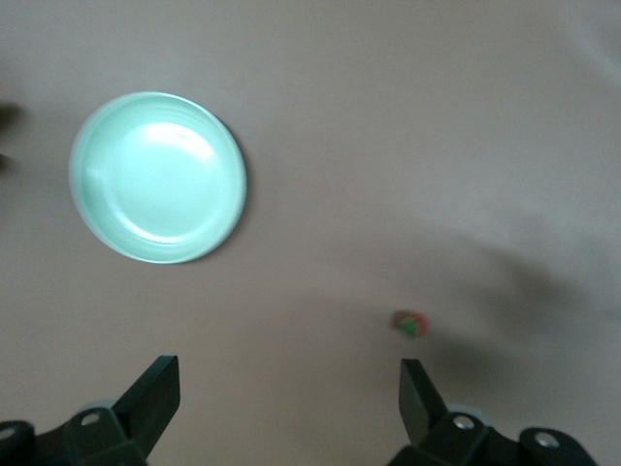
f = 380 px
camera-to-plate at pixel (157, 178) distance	46 cm.
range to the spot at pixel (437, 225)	48 cm.
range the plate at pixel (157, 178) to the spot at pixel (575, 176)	52 cm.
